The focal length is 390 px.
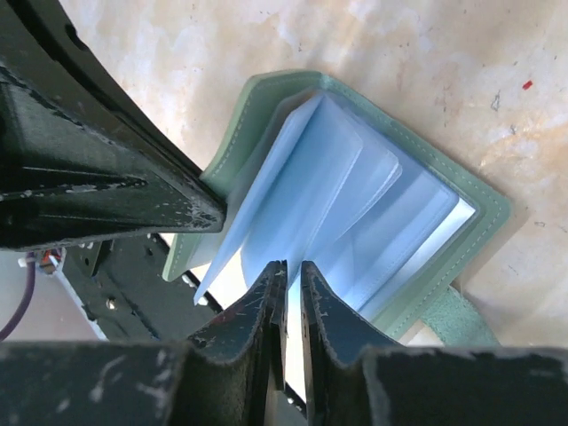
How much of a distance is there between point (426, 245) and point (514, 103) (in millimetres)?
62

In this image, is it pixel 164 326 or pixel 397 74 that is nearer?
pixel 397 74

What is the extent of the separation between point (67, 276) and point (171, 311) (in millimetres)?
140

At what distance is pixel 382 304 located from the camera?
0.552 ft

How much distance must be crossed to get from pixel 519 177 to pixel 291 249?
0.090 m

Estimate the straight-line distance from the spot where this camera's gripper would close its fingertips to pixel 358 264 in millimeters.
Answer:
34

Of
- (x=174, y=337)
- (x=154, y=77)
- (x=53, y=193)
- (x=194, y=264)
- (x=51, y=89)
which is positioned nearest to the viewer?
(x=51, y=89)

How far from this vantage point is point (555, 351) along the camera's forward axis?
0.032 meters

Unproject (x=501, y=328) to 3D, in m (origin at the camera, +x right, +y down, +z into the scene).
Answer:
(0.086, 0.046, 0.147)

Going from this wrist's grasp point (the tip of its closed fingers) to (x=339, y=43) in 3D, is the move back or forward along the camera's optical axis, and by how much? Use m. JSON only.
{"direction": "forward", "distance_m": 0.023}

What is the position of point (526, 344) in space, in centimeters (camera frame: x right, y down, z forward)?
(9.4, 5.1, 14.2)

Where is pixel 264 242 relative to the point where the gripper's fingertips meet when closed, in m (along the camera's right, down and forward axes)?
(-0.011, -0.009, 0.010)

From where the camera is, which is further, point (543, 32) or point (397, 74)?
point (397, 74)

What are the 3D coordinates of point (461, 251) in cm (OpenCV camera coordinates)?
(7.1, 1.6, 15.0)

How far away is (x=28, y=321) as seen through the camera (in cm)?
42.5

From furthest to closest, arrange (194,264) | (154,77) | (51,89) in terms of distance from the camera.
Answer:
(154,77) > (194,264) > (51,89)

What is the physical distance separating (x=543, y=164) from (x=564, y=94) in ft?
0.079

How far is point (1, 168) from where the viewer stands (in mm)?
127

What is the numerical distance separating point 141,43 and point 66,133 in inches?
6.30

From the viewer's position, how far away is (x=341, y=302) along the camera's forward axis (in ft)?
0.324

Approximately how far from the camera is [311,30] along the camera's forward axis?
0.587 feet

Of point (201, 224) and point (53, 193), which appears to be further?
point (201, 224)

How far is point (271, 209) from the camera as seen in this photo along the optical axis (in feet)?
0.509

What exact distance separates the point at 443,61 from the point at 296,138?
65mm

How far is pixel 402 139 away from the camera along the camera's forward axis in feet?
0.520

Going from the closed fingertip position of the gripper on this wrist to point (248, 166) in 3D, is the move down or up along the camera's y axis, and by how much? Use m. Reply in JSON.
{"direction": "up", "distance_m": 0.040}

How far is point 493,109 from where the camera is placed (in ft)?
0.454
